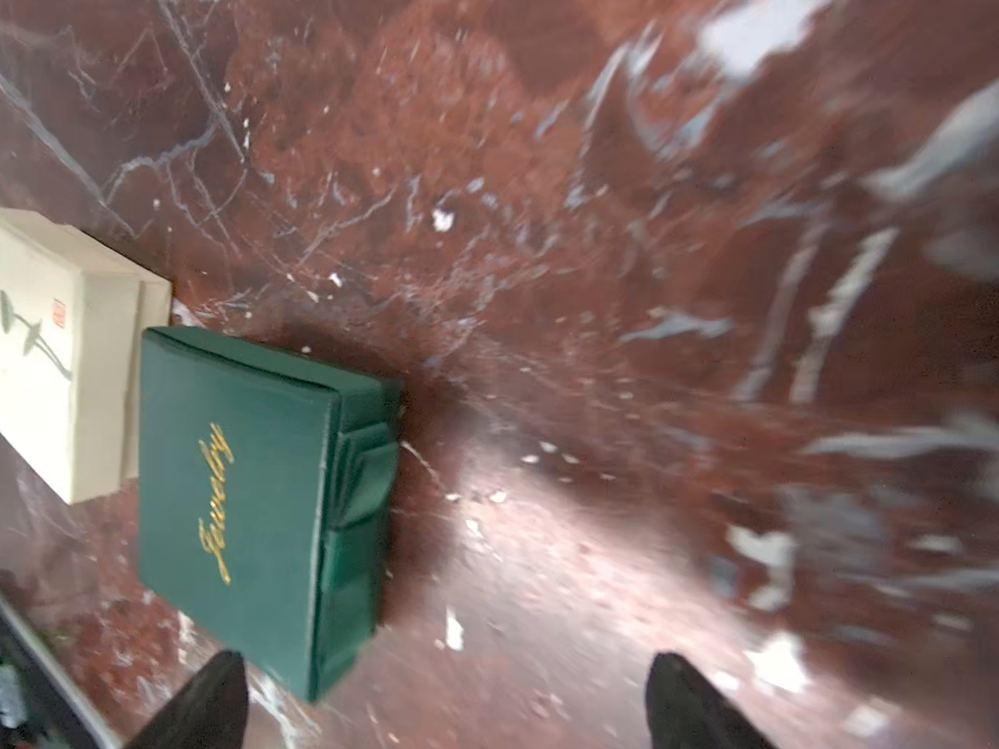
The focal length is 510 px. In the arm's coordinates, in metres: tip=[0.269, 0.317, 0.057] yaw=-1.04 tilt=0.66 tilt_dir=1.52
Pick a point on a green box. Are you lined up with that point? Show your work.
Green box: pixel (266, 430)
Where the gripper would land if it went straight down: (546, 567)
Error right in the picture ≈ -0.065 m
Error up in the picture ≈ 0.034 m
Picture right, in the arm's axes = (cos(yaw), sin(yaw)) = (cos(-1.04), sin(-1.04)) = (0.506, -0.862)
Picture up, in the arm's axes = (-sin(yaw), cos(yaw)) = (0.862, 0.506)
Move = error right * picture right + error up * picture up = -0.065 * (0.506, -0.862) + 0.034 * (0.862, 0.506) = (-0.004, 0.073) m
Target = tip + move = (0.269, 0.317) + (-0.004, 0.073) = (0.265, 0.390) m
Length of the move = sqrt((-0.004)^2 + 0.073^2) = 0.073 m
Lined up (within 0.02 m)? 0.073 >= 0.02, so no
